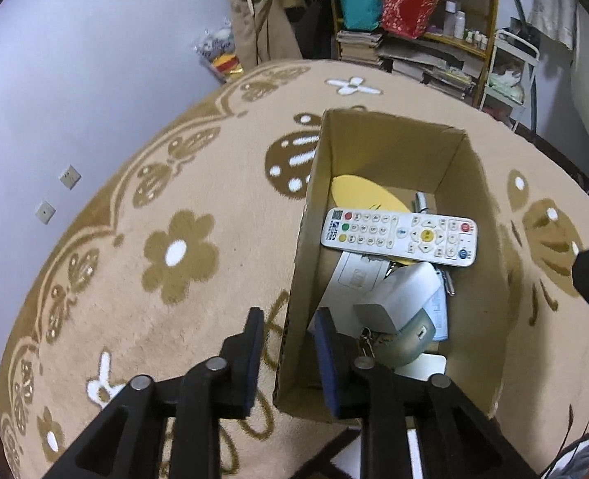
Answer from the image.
Is pixel (375, 372) nearer the camera than the white remote control at (399, 236), or is it the reverse? Answer in a sentence.
Answer: Pretty sure it's pixel (375, 372).
closer to camera: pixel (269, 73) or the white adapter at (405, 294)? Answer in a sentence.
Answer: Pretty sure it's the white adapter at (405, 294).
Is the camera closer to the grey-green gadget at (411, 339) than to pixel (299, 47)?
Answer: yes
Depth-wise, which is further back, the yellow disc at (358, 193) or pixel (303, 329)? Answer in a sentence.
Answer: The yellow disc at (358, 193) is deeper.
depth check: pixel (147, 241) vs the cardboard box at (305, 236), which is farther
Answer in a sentence.
Answer: Pixel (147, 241) is more distant.
Checking: how far is pixel (428, 251) from my camera right now? Round it. Answer in a sentence.
Answer: It's about 19 cm away.
is the camera less than 30 cm away from pixel (289, 352)
Answer: yes
